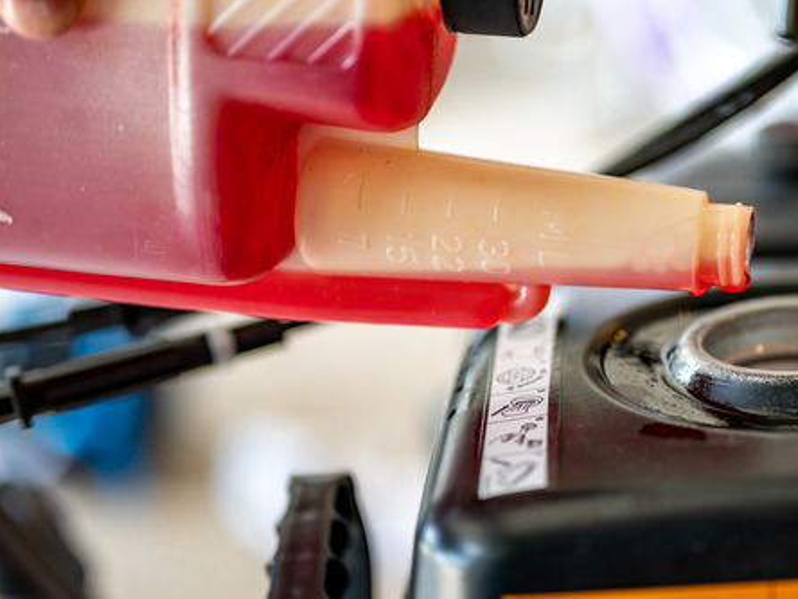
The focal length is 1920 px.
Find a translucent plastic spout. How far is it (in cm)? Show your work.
Location: (513, 223)
Edge pixels: (297, 202), (750, 249)
Span in pixels = sqrt((750 - 297)^2 + (249 - 202)^2) = 455 px
Physical span: about 11.0 cm
Distance = focal length * physical span / span in pixels = 1920 * 11.0 / 455 = 46.4 cm
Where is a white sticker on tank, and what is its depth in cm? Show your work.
Location: (518, 407)
Edge pixels: (505, 493), (550, 301)
Span in pixels = sqrt((550 - 505)^2 + (493 - 301)^2) = 197 px
Physical span: about 5.0 cm
Distance = focal length * physical span / span in pixels = 1920 * 5.0 / 197 = 48.7 cm
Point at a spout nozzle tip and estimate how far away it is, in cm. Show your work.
Location: (727, 247)
Edge pixels: (723, 288), (728, 205)
Span in pixels = sqrt((728 - 723)^2 + (288 - 205)^2) = 83 px
Physical span: about 2.0 cm
Distance = focal length * physical span / span in pixels = 1920 * 2.0 / 83 = 46.3 cm
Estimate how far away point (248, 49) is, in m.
0.42
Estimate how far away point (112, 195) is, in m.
0.43
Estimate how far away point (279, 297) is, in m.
0.48
